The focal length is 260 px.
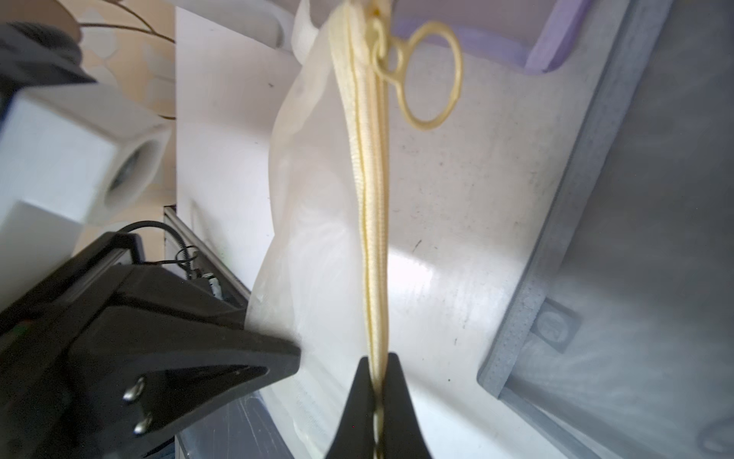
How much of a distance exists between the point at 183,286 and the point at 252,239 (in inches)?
9.00

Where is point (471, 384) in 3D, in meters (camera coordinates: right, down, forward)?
(0.068, 0.102, 0.176)

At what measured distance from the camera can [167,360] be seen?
0.113m

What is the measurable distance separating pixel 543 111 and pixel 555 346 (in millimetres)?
121

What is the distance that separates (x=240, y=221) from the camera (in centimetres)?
38.2

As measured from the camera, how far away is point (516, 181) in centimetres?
15.0

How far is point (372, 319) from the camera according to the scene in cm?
8.7

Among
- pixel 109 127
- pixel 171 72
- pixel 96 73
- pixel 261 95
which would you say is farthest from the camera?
pixel 171 72

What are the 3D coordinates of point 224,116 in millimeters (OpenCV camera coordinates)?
(-223, -153, 387)

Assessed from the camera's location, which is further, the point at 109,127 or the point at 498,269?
the point at 498,269

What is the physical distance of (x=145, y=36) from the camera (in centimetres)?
50.5

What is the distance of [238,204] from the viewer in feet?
1.244

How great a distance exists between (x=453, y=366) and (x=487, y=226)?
97mm

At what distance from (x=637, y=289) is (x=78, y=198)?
223mm

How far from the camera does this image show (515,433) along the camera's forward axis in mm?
161

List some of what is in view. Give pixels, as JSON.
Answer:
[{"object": "pull ring", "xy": [431, 71]}]

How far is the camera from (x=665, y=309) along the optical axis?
0.117 metres

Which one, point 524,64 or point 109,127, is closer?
point 109,127
